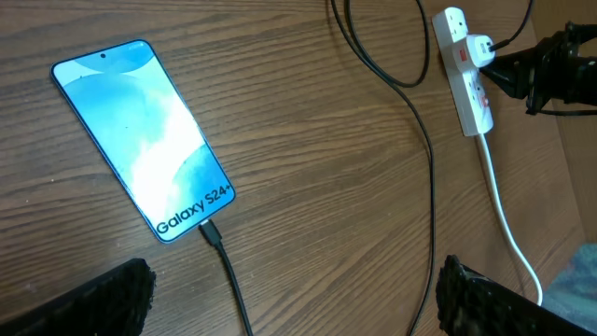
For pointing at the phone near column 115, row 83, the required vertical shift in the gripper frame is up.
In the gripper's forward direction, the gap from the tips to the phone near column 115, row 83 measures 0.171 meters.
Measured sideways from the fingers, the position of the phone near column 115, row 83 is 0.144 meters left.
